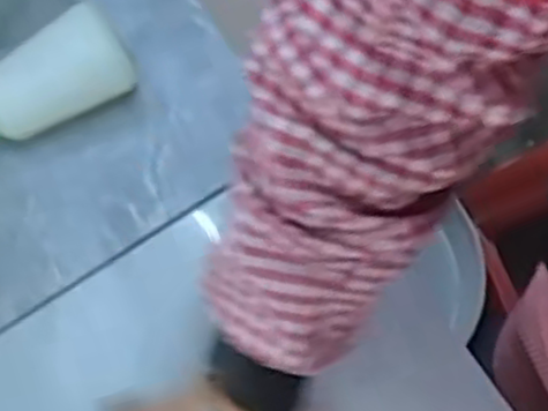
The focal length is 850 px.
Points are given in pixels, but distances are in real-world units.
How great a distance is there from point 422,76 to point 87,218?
0.322 metres

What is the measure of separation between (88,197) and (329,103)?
296mm

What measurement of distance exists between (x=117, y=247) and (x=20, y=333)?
0.281 feet

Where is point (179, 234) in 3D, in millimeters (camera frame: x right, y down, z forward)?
(-65, 20, 576)

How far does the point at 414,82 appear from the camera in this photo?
316mm

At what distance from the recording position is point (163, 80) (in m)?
0.611

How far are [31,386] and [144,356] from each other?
0.078 meters

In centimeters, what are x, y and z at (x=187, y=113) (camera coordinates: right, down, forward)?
(-6.1, -6.5, 59.4)

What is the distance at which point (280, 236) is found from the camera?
1.202 ft

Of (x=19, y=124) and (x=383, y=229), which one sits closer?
(x=383, y=229)

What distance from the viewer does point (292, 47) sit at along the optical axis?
1.082ft

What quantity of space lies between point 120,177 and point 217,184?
6.8cm

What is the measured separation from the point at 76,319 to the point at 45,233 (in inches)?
2.43

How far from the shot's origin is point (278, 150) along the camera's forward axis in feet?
1.143

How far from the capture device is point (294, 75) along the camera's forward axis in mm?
329

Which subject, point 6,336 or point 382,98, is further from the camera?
point 6,336

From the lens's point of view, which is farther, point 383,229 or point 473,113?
point 383,229

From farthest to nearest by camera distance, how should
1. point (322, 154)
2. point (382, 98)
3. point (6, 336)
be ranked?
point (6, 336) > point (322, 154) > point (382, 98)

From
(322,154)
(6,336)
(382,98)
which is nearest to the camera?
(382,98)

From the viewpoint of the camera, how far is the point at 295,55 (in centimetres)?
32.9

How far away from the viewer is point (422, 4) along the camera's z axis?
271 mm

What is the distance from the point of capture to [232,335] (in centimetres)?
40.2

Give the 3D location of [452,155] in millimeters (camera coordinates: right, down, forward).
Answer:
(72, -20, 345)
